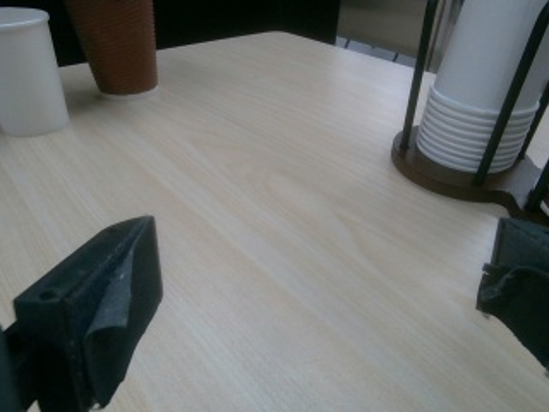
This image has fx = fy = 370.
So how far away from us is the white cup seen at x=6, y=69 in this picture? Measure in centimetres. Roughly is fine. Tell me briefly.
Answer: About 29 centimeters.
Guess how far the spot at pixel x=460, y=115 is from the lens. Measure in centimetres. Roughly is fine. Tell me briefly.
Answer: Maybe 25 centimeters.
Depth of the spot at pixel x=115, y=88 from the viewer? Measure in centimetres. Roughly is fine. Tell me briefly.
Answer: 39 centimeters or so.
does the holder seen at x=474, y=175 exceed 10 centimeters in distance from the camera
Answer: yep
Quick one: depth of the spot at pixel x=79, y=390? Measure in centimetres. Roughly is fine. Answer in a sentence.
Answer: It's 6 centimeters away.
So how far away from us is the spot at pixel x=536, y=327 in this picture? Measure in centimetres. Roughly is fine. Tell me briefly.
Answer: Maybe 7 centimeters.
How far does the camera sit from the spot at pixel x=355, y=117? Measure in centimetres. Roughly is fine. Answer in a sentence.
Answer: I'd estimate 37 centimeters.
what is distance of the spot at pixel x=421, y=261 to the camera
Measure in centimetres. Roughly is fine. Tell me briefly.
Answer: Close to 21 centimeters.
